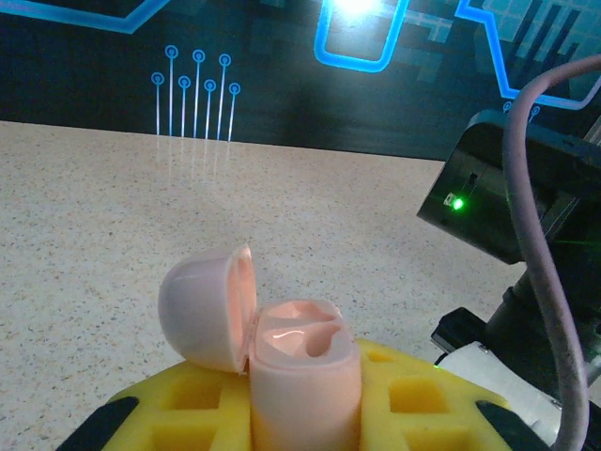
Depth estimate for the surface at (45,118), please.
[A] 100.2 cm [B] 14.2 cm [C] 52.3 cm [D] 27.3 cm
C
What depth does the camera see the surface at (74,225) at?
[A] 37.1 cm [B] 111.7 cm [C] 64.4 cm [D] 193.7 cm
A
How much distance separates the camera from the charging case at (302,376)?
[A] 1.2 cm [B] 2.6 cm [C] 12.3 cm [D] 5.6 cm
D
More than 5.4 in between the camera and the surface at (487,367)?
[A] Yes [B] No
A
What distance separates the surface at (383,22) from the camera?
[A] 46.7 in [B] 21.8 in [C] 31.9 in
B
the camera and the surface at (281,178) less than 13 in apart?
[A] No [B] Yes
A
